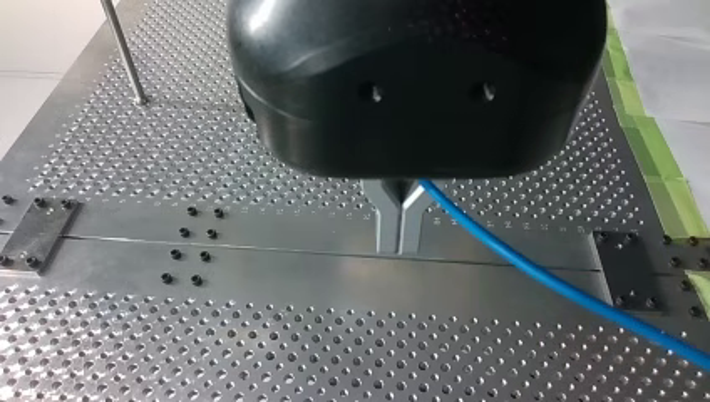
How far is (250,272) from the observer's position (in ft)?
1.723

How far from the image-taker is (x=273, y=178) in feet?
2.016

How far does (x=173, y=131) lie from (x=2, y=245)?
0.763 feet

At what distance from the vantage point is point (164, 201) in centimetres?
58.5

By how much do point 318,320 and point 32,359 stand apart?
0.259m

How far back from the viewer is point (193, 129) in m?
0.668

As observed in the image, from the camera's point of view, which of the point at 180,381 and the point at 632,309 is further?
the point at 632,309

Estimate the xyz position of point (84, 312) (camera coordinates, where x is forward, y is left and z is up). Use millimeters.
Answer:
(491, 265, -92)

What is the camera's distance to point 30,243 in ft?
1.766

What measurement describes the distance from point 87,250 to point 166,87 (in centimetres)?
28.7

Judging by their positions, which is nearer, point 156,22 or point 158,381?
point 158,381

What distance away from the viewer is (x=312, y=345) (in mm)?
474

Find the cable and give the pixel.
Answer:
(545,272)

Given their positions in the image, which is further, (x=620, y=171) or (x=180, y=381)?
(x=620, y=171)

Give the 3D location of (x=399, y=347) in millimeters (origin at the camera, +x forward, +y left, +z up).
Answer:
(475, -36, -122)

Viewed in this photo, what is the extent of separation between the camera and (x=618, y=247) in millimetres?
552

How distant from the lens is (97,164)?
0.622 metres

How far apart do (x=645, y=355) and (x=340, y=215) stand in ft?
1.092
